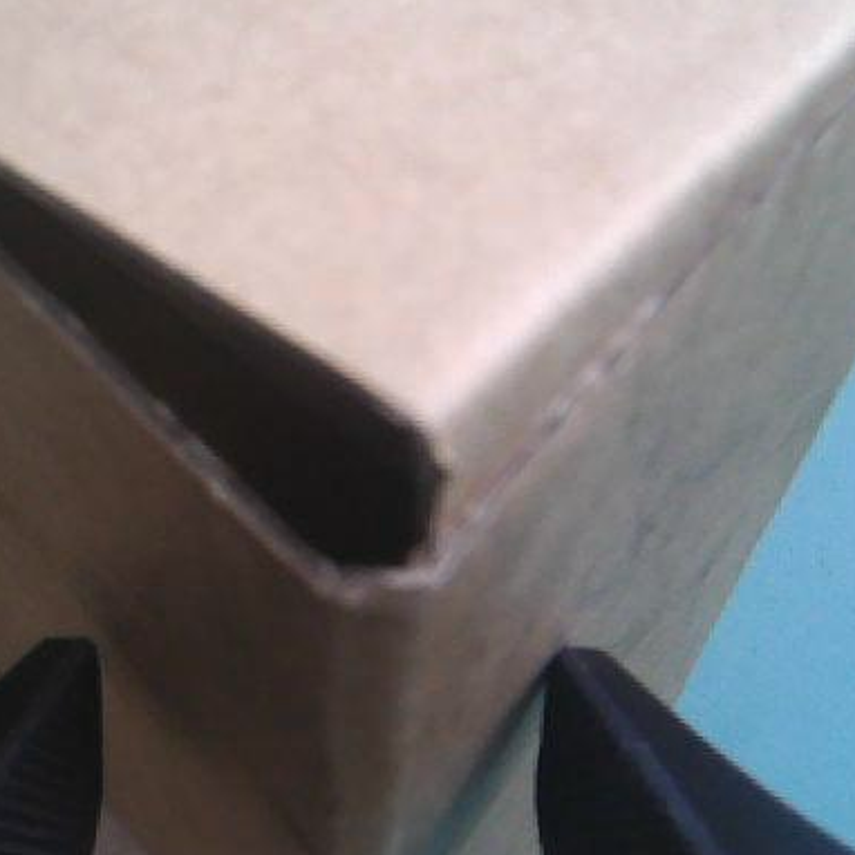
Input: Which direction along the image's vertical axis must the gripper shift to point at the box at (341, 327)?
Output: up
